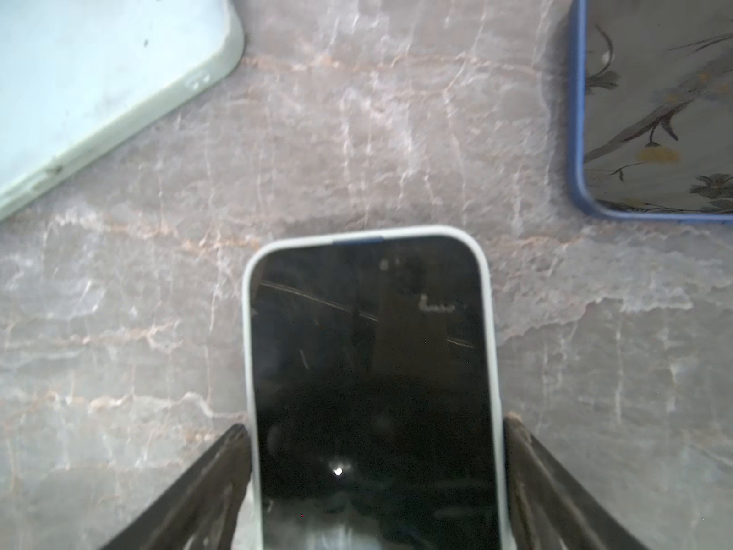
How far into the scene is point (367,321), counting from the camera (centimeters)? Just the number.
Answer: 9.3
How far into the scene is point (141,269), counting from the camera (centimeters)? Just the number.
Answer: 11.4
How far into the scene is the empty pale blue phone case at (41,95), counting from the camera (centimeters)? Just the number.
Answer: 11.6
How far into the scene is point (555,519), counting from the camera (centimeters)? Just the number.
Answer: 6.2
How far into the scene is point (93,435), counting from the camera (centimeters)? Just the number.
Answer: 11.6
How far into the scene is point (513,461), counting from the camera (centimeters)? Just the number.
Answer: 8.1
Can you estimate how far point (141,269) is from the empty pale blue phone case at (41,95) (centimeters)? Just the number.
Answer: 7.2
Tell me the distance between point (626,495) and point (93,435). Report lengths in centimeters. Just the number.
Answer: 17.9
